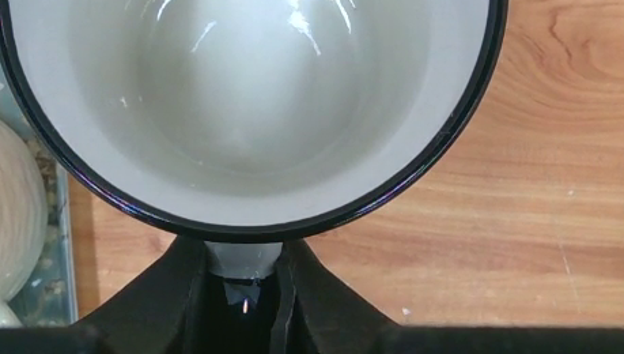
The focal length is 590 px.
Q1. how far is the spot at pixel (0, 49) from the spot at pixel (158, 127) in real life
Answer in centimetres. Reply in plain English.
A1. It comes to 3.8 centimetres.

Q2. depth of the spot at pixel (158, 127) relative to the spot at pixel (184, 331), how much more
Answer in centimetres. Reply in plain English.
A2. The gap is 4.8 centimetres.

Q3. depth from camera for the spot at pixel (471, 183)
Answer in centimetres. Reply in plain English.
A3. 26.9 centimetres or so.

